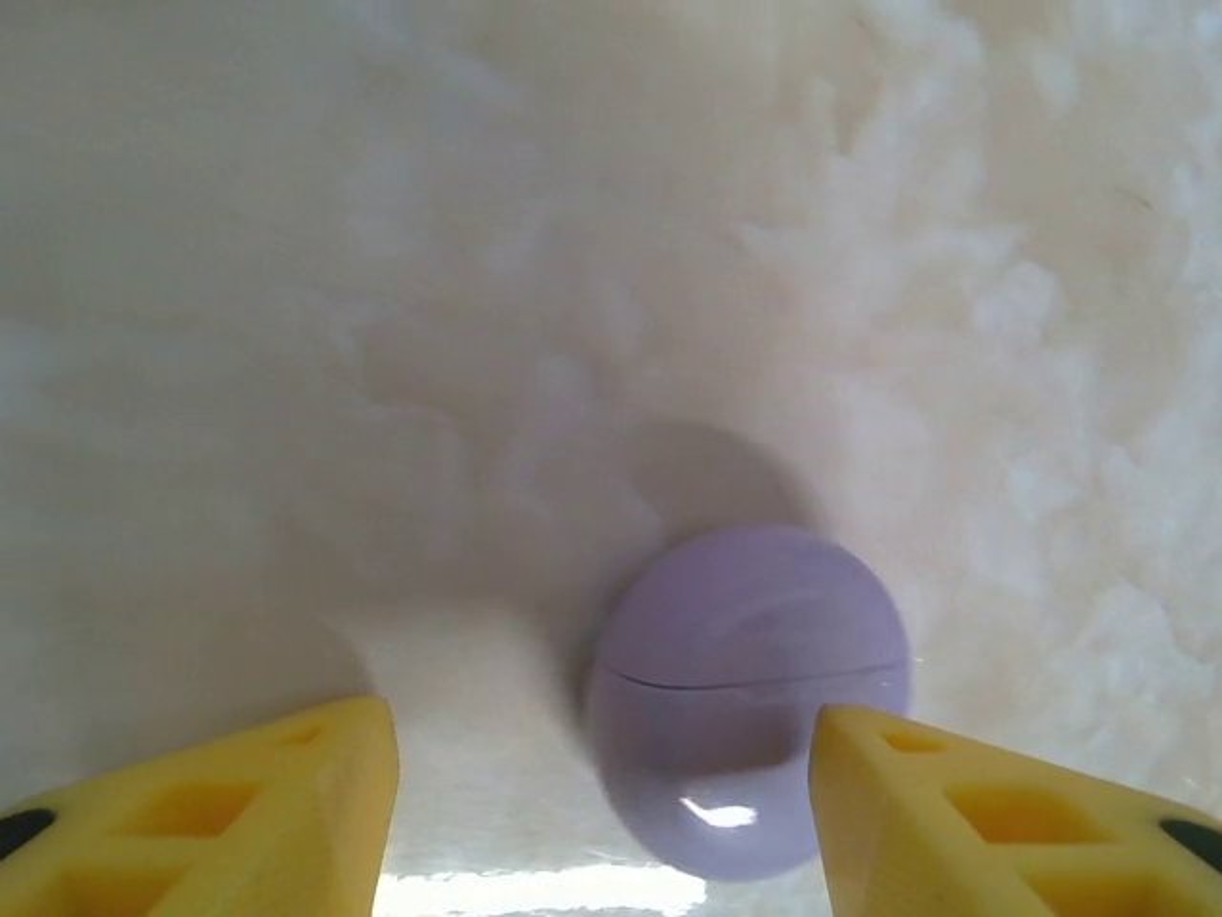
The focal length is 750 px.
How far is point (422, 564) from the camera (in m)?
0.097
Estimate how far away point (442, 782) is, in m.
0.101
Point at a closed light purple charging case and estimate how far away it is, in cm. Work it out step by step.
Position in the image: (749, 698)
Endpoints: (642, 846), (832, 546)
Size in pixels = √((832 − 642)² + (846 − 546)²) = 355 px
Actual size ≈ 4.8 cm
Distance = focal length × actual size / size in pixels = 750 × 4.8 / 355 = 10.1 cm
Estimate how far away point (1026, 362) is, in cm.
13.8
